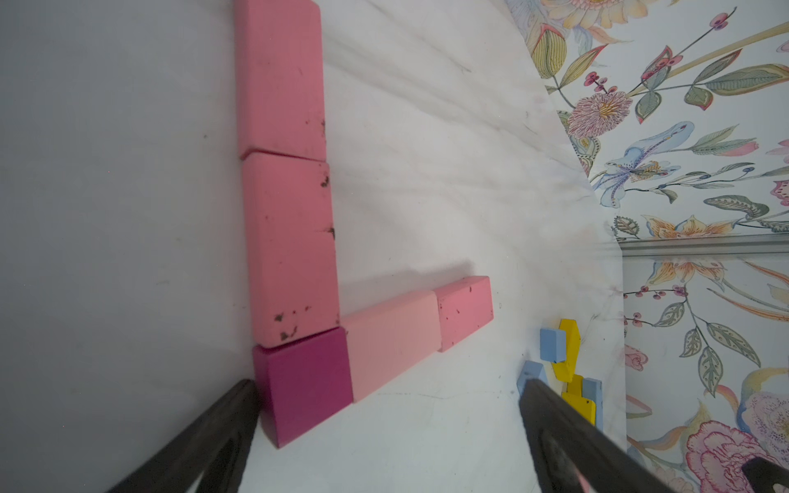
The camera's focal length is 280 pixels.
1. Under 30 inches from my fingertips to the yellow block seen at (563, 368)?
Yes.
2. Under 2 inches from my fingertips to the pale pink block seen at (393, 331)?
Yes.
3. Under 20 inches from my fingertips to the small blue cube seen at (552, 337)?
Yes.
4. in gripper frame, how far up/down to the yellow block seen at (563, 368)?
6.3 inches down.
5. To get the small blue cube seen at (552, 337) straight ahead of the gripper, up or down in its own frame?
Down.
